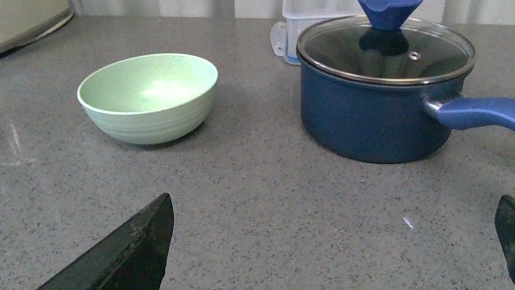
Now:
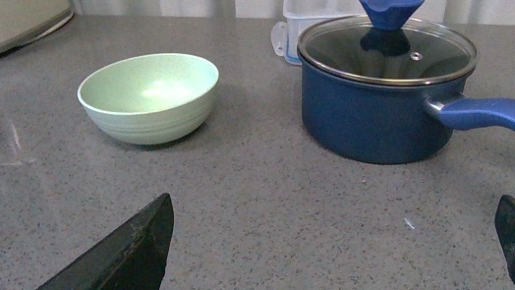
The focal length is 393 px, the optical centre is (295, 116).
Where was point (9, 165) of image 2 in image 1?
[9, 165]
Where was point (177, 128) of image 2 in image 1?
[176, 128]
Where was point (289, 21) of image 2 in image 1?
[288, 21]
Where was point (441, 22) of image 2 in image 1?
[440, 21]
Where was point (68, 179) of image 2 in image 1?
[67, 179]
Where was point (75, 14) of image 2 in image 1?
[74, 14]
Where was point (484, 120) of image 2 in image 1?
[482, 119]
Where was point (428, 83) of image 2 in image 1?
[426, 82]
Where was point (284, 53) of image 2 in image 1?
[283, 53]
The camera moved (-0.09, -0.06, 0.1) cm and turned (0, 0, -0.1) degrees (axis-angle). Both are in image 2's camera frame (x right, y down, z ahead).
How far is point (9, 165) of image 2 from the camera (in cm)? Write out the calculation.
In image 1: (9, 165)
Lens distortion: small
Without the rotation = (9, 165) rotated by (0, 0, 0.1) degrees = (9, 165)
Parallax in x = 9 - 9 = 0 px, too small to triangulate
Estimated depth ≈ 36.6 cm
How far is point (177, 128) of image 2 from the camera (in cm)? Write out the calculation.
In image 1: (176, 128)
Lens distortion: small
Without the rotation = (176, 128) rotated by (0, 0, 0.1) degrees = (176, 128)
Parallax in x = 176 - 177 = -1 px, too small to triangulate
Estimated depth ≈ 36.9 cm
